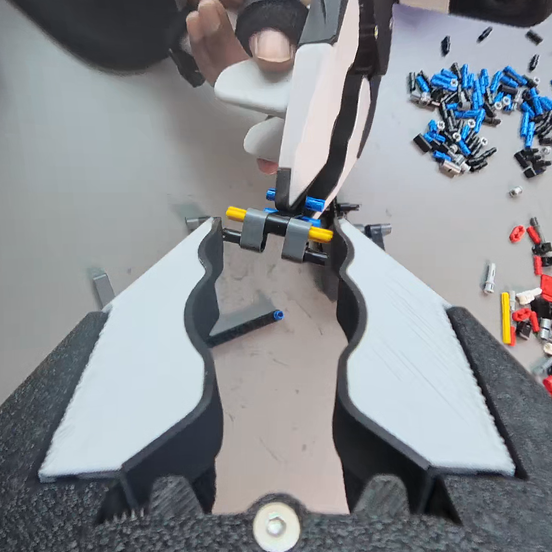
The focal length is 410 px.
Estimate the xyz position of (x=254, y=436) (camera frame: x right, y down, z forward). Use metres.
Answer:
(-0.014, 0.103, 0.270)

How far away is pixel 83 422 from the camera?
7.0 centimetres

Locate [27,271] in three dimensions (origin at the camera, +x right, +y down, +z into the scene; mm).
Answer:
(-154, -4, 257)

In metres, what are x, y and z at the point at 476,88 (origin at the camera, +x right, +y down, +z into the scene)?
(0.177, -0.166, 0.354)

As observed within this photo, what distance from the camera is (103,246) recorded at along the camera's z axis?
26.9 centimetres

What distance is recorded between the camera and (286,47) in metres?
0.171

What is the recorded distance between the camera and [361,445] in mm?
73

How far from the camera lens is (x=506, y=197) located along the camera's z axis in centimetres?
34.8

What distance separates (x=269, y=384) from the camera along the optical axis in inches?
10.93

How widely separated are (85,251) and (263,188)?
5.06 inches

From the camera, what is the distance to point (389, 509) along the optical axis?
0.058 metres

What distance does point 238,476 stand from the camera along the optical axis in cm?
26.3

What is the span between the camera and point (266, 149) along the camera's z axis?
20.9cm
